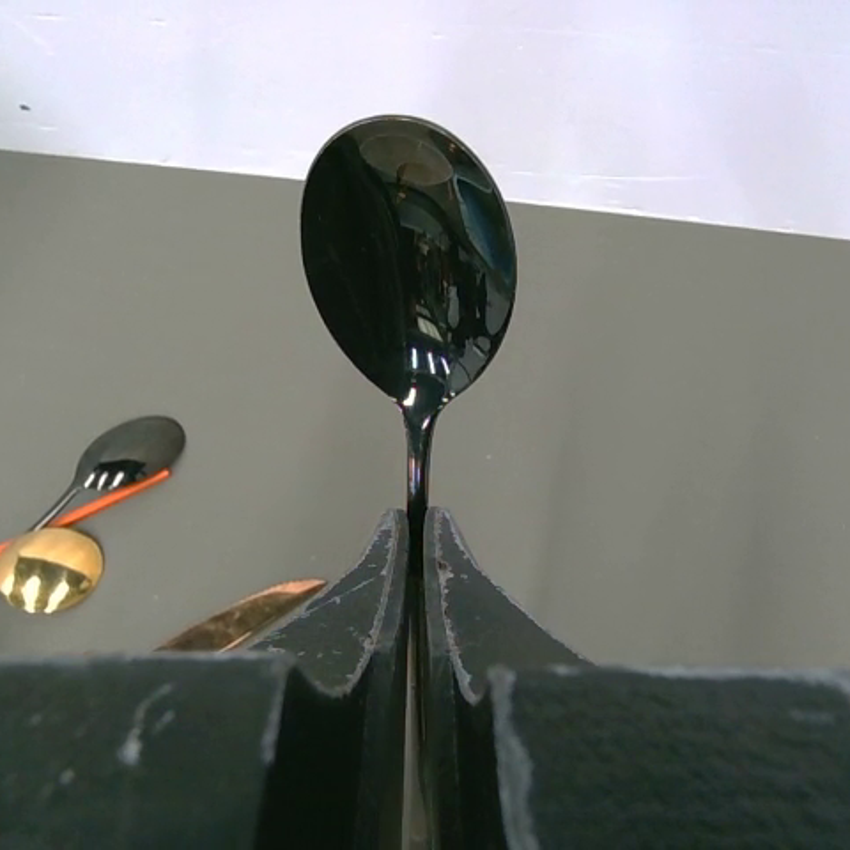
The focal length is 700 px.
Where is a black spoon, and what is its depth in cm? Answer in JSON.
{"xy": [408, 239], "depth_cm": 11.9}
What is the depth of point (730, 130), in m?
0.34
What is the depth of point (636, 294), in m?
0.37
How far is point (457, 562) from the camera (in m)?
0.11
